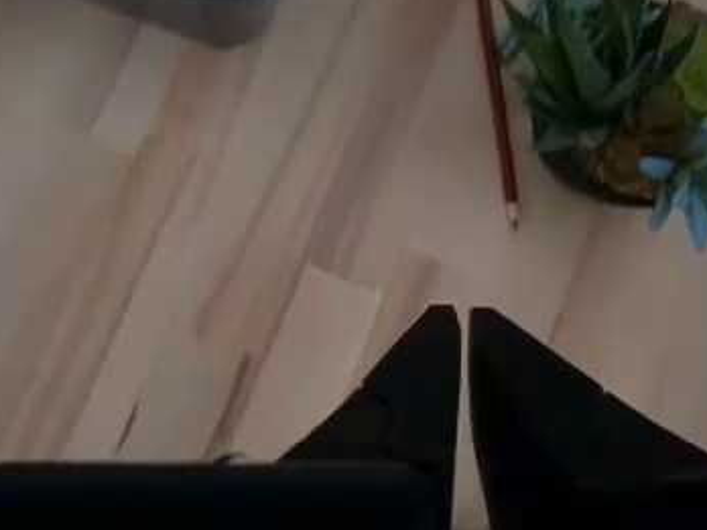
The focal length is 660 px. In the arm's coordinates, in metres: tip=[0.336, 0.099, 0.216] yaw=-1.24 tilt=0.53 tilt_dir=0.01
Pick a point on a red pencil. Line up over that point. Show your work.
Red pencil: pixel (490, 61)
Spot straight below the gripper: (353, 337)
Gap right in the image ≈ 0.071 m
Gap up in the image ≈ 0.146 m
Image right, in the arm's axes = (cos(yaw), sin(yaw)) = (cos(-1.24), sin(-1.24)) = (0.325, -0.946)
Image up, in the arm's axes = (-sin(yaw), cos(yaw)) = (0.946, 0.325)
Move = gap right × image right + gap up × image up = 0.071 × (0.325, -0.946) + 0.146 × (0.946, 0.325) = (0.161, -0.020) m
Target = tip + move = (0.336, 0.099) + (0.161, -0.020) = (0.497, 0.079) m
Distance to move = √(0.161² + (-0.020)²) = 0.162 m
Already lined up (within 0.02 m)? 0.162 ≥ 0.02, so no
